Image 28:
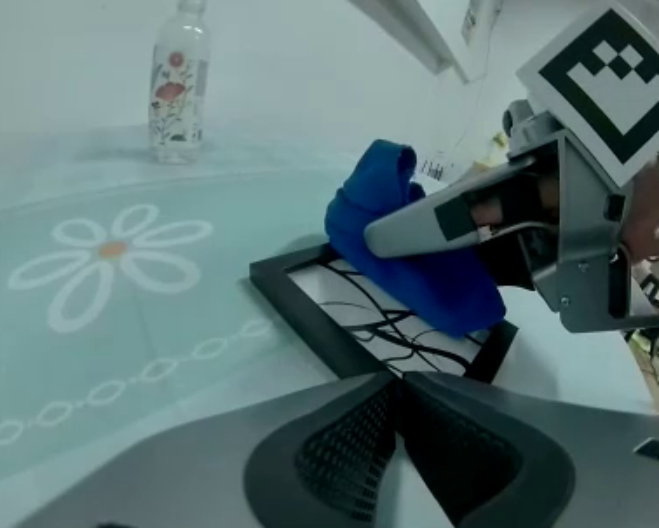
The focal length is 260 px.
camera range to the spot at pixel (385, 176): 152 mm
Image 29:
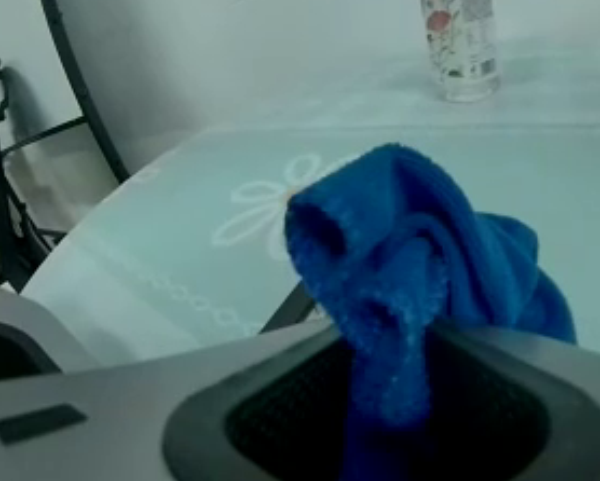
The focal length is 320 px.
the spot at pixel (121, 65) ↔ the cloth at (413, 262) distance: 1292 mm
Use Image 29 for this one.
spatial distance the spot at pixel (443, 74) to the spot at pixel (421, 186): 316 mm
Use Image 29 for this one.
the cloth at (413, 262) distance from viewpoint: 91 mm
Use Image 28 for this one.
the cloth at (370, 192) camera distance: 160 mm
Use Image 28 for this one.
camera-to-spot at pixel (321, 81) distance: 957 mm
